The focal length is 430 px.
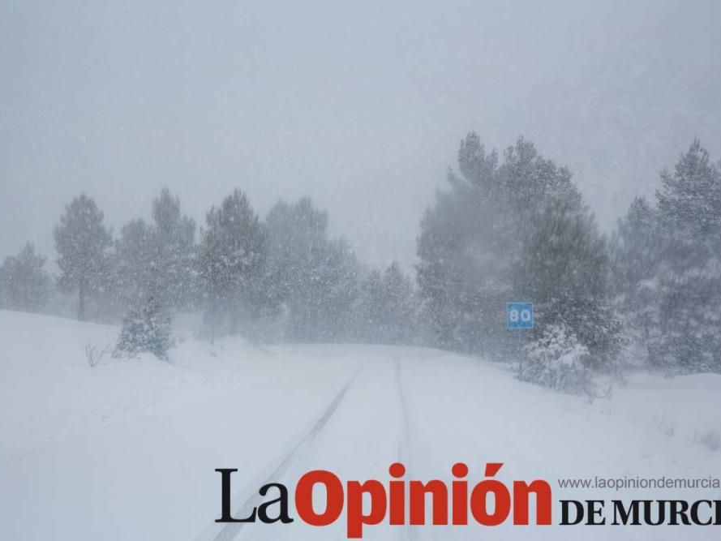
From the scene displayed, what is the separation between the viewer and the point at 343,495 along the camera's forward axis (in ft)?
18.0

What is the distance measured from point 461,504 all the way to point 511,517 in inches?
23.1

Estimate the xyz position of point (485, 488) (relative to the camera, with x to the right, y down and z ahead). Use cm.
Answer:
(170, 298, 593)

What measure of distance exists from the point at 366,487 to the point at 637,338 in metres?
32.6

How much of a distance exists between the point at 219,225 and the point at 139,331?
20.2 m

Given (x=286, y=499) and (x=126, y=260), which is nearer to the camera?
(x=286, y=499)

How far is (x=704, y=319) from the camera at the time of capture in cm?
2970

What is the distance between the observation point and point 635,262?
31797 mm

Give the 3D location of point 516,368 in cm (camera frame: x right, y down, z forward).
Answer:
(952, 603, 2673)

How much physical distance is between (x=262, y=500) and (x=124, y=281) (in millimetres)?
61672

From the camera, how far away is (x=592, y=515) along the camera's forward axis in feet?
16.7

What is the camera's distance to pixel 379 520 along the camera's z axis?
484 cm

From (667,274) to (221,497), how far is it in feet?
112

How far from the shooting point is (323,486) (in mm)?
5759

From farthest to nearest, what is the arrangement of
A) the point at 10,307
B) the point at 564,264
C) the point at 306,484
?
1. the point at 10,307
2. the point at 564,264
3. the point at 306,484

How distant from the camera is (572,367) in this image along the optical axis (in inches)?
762

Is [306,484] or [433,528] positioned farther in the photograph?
[306,484]

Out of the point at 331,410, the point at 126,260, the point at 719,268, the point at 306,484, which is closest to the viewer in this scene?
the point at 306,484

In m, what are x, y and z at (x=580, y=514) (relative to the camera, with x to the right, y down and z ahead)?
(2.54, 2.83, 5.07)

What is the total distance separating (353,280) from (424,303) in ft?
62.1

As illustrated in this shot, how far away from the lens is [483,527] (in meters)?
4.80

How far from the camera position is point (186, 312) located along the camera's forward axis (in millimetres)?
56405

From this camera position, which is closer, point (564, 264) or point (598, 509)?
point (598, 509)
